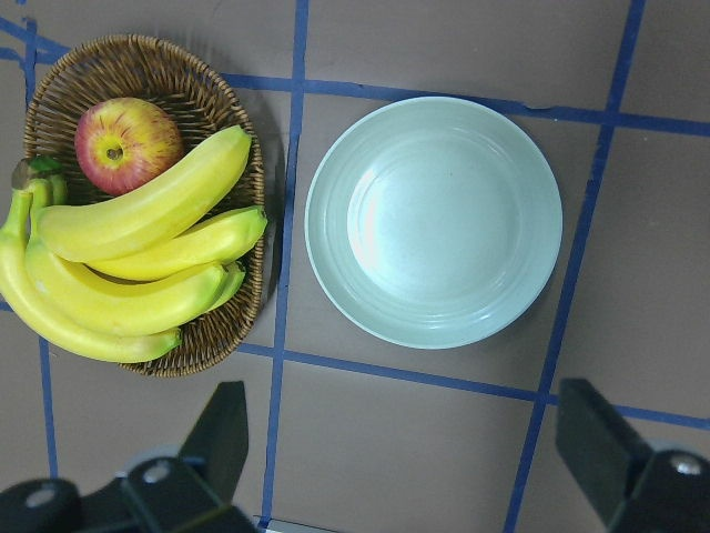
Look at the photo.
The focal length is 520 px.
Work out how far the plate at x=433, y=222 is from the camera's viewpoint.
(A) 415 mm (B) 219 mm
A
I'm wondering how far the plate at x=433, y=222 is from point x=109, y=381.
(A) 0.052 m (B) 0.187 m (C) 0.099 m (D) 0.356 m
D
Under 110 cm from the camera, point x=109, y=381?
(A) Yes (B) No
A
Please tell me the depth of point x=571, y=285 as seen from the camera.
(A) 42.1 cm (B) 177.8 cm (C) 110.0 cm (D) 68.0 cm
A
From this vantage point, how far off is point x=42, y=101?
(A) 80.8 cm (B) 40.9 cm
B
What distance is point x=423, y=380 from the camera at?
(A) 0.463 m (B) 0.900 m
A
